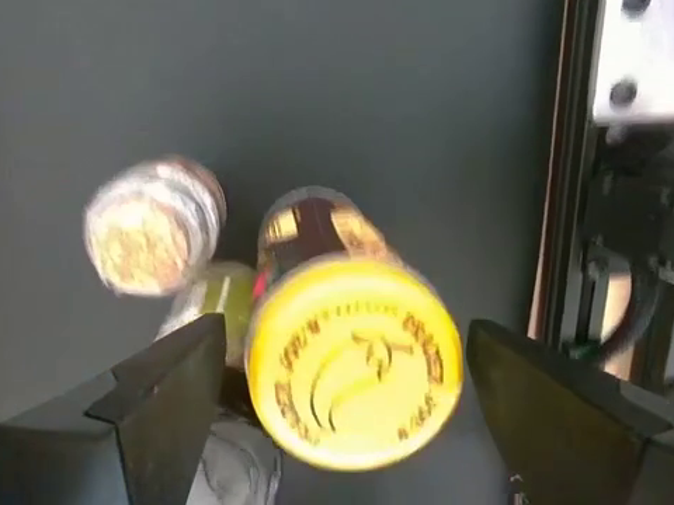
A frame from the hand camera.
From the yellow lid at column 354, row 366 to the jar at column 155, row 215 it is 0.079 meters.
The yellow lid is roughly 0.047 meters across.
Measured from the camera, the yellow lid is 0.096 meters away.
